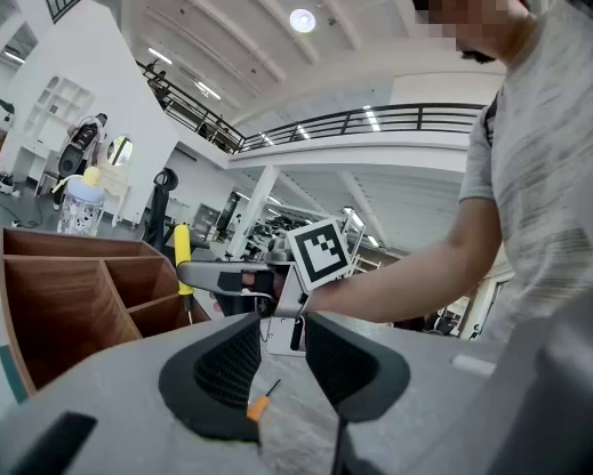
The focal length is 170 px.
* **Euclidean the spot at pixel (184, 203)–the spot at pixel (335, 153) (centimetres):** 444
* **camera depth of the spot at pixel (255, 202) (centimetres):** 338
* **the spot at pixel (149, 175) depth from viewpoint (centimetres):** 242
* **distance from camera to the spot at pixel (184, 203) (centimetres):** 448
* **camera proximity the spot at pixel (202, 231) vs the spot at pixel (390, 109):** spot at pixel (390, 109)
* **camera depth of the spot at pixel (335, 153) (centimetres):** 245
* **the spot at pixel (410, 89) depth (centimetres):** 212
